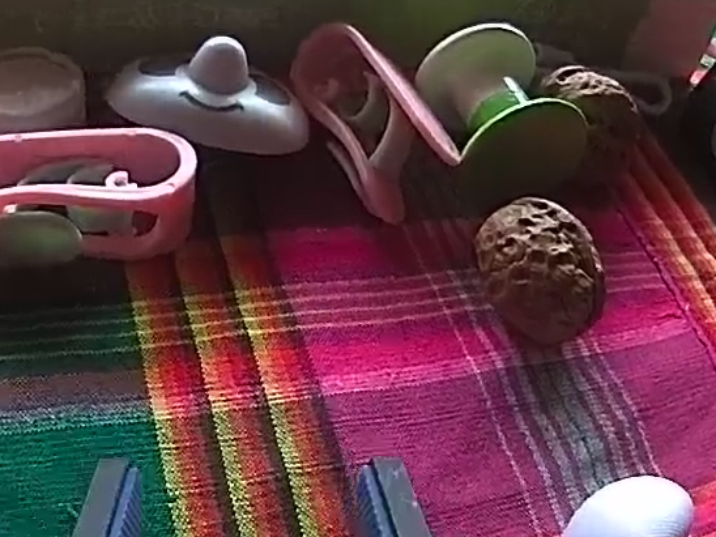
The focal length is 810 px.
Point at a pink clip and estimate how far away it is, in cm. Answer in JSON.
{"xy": [345, 82], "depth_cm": 18.4}
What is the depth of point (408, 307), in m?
0.165
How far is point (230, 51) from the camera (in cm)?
16.7
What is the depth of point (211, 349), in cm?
15.2
